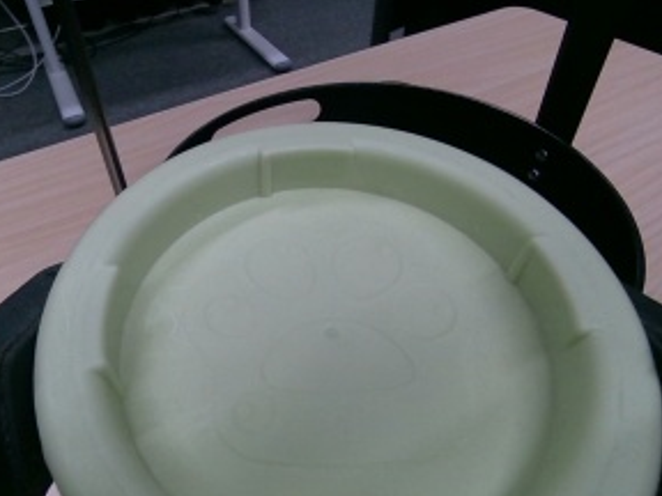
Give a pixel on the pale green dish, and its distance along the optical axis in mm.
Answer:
[339, 350], 74 mm

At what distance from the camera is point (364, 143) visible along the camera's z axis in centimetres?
9.0

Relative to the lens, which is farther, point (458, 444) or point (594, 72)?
point (594, 72)

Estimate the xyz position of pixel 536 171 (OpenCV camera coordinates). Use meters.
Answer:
(0.129, -0.049, 0.333)

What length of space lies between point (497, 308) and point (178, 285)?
0.050m

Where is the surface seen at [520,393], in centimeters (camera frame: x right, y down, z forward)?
(2.6, 2.0, 7.2)

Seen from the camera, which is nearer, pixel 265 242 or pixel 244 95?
pixel 265 242

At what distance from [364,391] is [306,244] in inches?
1.02

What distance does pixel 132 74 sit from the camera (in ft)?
5.978

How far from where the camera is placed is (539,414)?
70 millimetres

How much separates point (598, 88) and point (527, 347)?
439mm

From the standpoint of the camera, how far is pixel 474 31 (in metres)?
0.524

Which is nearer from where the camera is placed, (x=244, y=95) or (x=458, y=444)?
(x=458, y=444)

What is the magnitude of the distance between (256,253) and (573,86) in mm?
272

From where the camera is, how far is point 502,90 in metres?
0.440

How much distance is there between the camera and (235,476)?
6.2 centimetres

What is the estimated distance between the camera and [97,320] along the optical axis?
6.4cm

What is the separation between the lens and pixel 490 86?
17.50 inches
